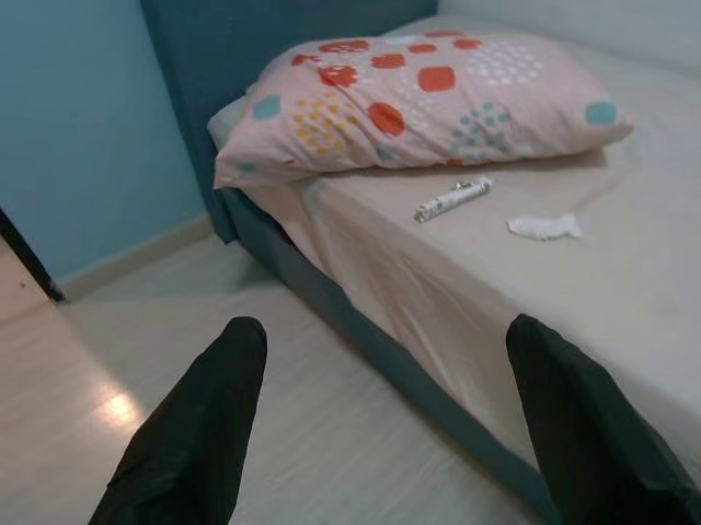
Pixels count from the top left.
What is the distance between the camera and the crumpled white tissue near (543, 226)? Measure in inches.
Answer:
The crumpled white tissue near (543, 226) sits about 25.4 in away.
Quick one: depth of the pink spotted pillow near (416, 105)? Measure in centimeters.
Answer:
The pink spotted pillow near (416, 105) sits about 70.8 cm away.
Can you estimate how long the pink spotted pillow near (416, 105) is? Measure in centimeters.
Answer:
57.0 cm, roughly.
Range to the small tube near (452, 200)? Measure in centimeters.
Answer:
Roughly 70.4 cm from the viewpoint.
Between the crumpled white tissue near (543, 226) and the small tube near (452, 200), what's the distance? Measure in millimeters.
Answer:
approx 140 mm
